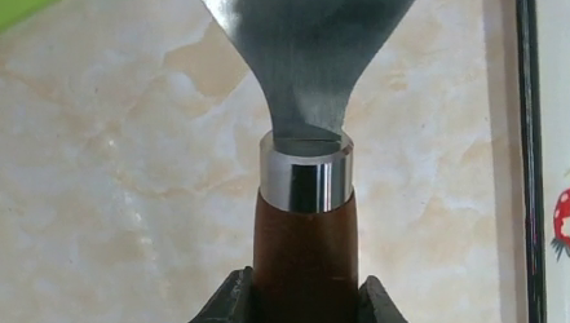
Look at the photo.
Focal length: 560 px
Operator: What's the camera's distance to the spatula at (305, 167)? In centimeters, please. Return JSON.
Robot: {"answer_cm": 11.0}
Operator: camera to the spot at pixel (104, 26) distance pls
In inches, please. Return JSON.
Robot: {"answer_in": 9.5}
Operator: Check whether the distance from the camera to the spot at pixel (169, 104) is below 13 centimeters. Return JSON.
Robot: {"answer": false}
